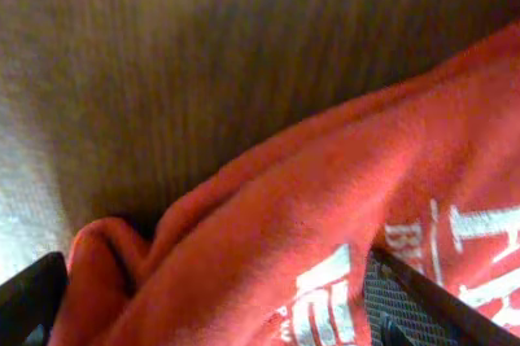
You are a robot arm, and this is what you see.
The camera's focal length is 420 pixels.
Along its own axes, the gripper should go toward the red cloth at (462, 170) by 5.6cm to the right and 2.1cm up.
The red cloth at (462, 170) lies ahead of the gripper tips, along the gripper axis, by 1.1cm.
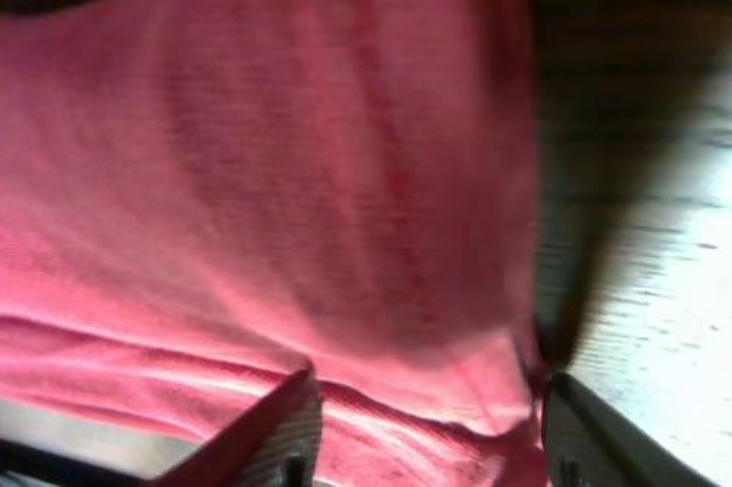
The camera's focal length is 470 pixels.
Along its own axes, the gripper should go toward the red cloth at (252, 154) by 2.2cm to the left and 5.4cm up.
